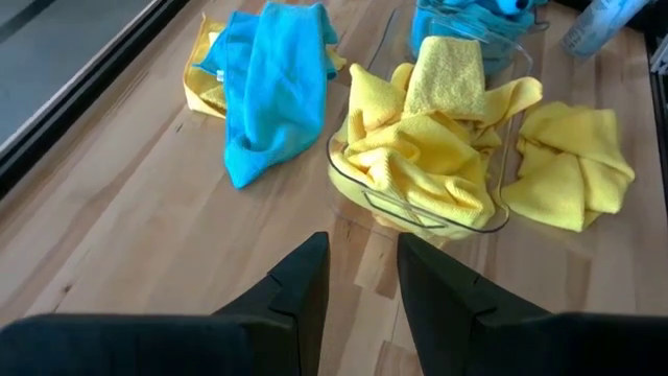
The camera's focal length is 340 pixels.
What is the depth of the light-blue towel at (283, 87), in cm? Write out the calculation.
Real size ≈ 13.9 cm
Edges: (226, 103), (335, 73)
Size in the image = √((335 - 226)² + (103 - 73)²) = 113 px
Distance from the camera = focal length · real size / size in the image = 340 · 13.9 / 113 = 41.8 cm
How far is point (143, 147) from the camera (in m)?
0.38
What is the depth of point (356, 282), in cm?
35.0
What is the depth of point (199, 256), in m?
0.34
